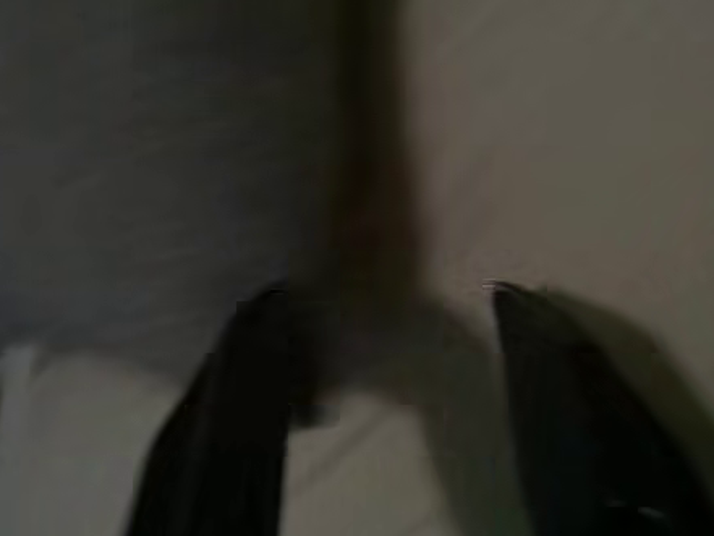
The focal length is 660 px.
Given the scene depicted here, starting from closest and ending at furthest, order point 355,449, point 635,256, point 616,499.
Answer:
point 616,499
point 635,256
point 355,449

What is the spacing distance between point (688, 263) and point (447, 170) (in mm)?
51

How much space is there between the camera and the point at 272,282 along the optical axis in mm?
117

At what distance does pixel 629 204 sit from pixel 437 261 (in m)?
0.039

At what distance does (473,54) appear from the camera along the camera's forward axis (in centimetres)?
13.5

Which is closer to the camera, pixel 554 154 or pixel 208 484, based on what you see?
pixel 208 484

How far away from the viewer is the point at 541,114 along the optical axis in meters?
0.118

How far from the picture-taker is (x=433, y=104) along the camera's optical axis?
13.9cm

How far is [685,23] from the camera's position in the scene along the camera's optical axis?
0.098 metres

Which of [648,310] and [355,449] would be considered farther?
[355,449]

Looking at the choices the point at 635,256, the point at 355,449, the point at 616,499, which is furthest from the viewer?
the point at 355,449

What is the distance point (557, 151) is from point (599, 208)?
14 millimetres

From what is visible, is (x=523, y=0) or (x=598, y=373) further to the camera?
(x=523, y=0)

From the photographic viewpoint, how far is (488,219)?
4.88 inches

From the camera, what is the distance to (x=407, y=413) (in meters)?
0.134

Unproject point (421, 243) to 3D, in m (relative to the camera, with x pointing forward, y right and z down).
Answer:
(0.133, 0.013, -0.005)

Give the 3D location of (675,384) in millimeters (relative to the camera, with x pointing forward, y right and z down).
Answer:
(96, 45, 16)

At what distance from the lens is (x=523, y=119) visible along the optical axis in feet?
0.399

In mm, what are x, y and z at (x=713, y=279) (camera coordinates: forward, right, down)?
(92, 49, 1)

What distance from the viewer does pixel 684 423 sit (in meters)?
0.095

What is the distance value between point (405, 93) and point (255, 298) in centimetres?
6.4

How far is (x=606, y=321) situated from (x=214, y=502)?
0.065m
